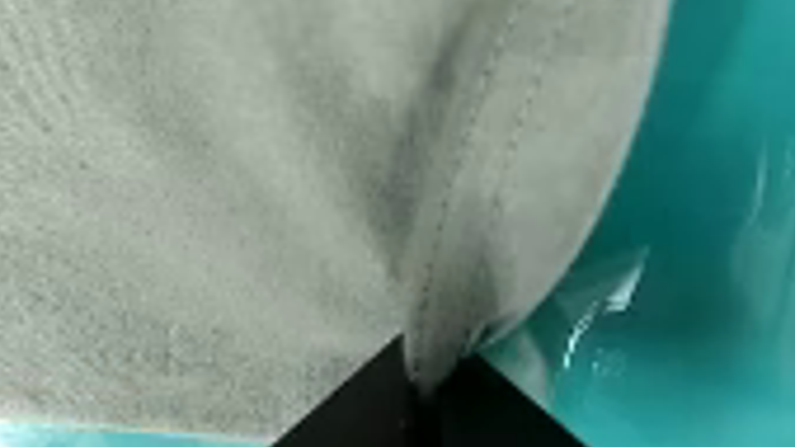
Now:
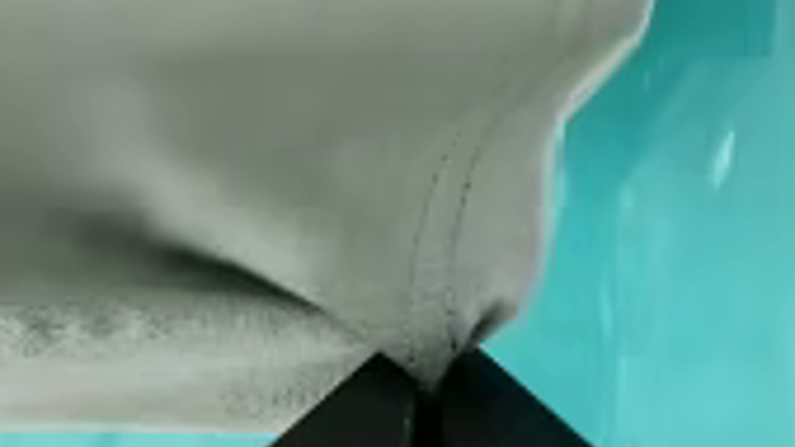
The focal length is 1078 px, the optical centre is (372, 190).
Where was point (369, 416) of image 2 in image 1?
on the gripper
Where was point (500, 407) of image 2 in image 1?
on the gripper
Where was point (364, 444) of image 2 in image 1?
on the gripper
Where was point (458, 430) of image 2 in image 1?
on the gripper
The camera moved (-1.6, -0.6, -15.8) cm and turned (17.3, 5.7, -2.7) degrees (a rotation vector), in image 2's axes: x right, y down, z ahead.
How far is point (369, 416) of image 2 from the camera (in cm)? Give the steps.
Same point in image 1: it moves with the camera, so can't triangulate
Estimated depth ~ 13.2 cm
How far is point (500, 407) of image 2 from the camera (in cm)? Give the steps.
Same point in image 1: it moves with the camera, so can't triangulate
Estimated depth ~ 13.6 cm
